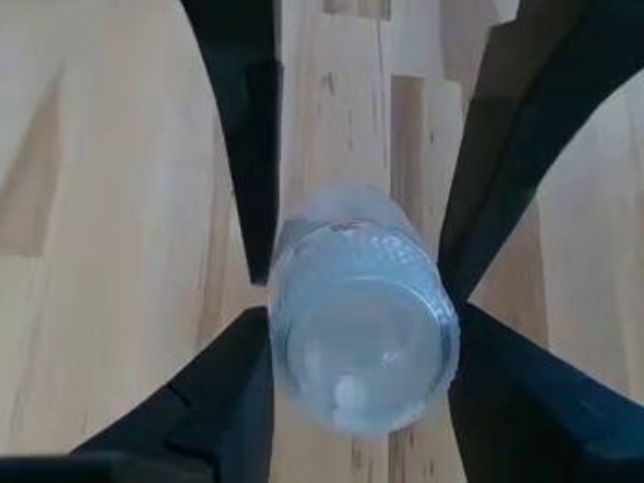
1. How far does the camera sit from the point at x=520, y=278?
The point at x=520, y=278 sits about 336 mm away.
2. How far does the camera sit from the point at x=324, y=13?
The point at x=324, y=13 sits about 373 mm away.
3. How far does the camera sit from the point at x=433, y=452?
The point at x=433, y=452 sits about 300 mm away.
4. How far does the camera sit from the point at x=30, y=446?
The point at x=30, y=446 sits about 274 mm away.
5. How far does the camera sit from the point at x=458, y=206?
The point at x=458, y=206 sits about 140 mm away.
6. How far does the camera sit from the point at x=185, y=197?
The point at x=185, y=197 sits about 322 mm away.
